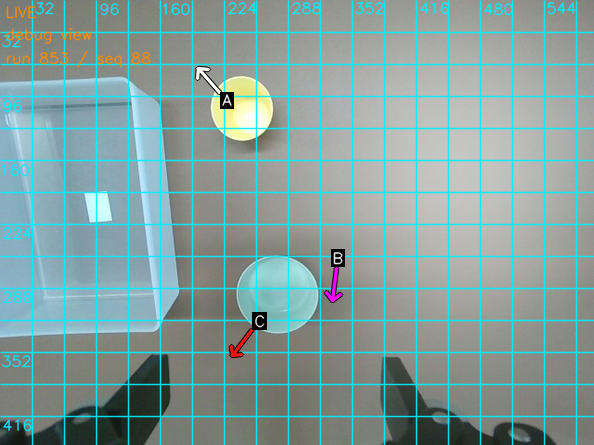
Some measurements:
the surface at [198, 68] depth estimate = 51.2cm.
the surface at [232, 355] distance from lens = 59.5cm.
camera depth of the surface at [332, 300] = 57.6cm.
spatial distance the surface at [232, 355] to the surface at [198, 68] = 45.0cm.
